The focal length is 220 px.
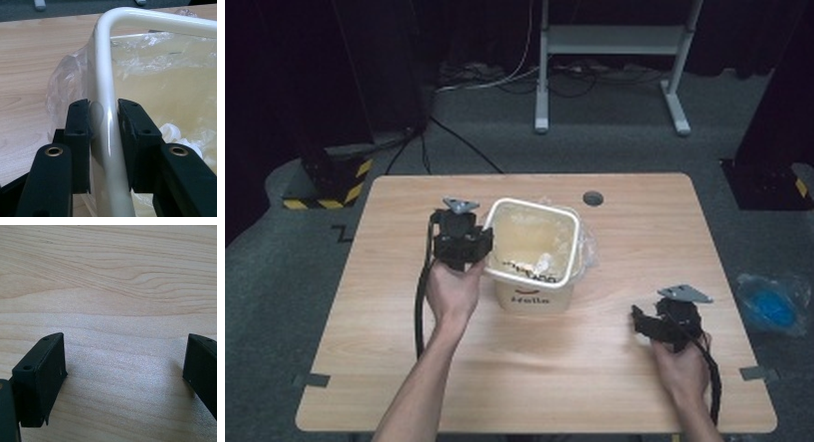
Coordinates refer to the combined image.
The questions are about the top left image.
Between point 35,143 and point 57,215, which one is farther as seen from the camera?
point 35,143

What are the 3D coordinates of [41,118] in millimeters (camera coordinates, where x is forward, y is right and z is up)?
(281, -90, -14)

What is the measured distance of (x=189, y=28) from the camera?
0.190m

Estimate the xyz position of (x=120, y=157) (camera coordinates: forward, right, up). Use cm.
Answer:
(9.2, 0.4, -2.1)

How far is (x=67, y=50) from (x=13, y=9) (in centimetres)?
125.3

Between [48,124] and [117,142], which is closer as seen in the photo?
[117,142]

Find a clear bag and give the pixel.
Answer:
(64, 80)

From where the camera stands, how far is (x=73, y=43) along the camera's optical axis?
1.215 feet

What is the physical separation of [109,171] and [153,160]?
0.062 feet

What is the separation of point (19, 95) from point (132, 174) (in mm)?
255

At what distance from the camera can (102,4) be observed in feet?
5.087

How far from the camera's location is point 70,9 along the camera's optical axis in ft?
4.756

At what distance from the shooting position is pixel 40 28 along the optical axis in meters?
0.375

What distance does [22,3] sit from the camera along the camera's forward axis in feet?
4.555

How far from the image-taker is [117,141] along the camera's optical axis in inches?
3.75

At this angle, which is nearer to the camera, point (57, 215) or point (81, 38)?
point (57, 215)

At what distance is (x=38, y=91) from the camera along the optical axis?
0.304 meters

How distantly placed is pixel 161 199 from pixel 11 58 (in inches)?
12.72
